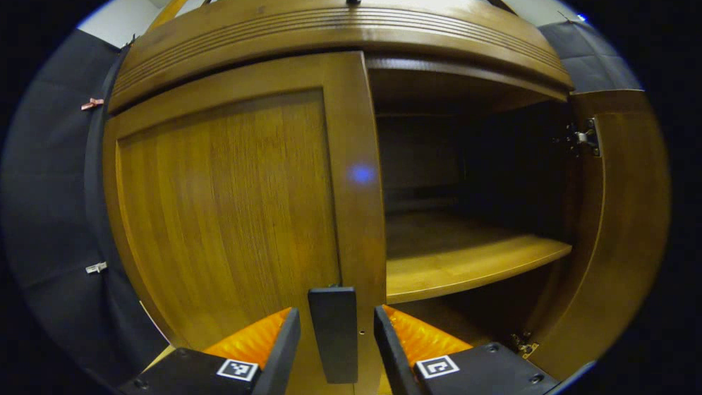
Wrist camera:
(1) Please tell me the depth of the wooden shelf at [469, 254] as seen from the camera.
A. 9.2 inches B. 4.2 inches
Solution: A
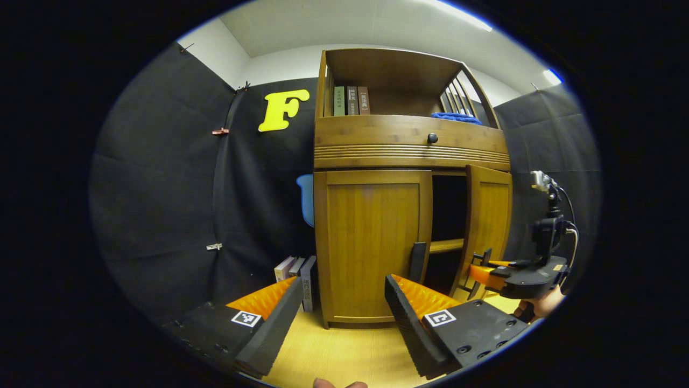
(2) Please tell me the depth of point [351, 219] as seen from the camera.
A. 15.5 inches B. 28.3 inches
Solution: A
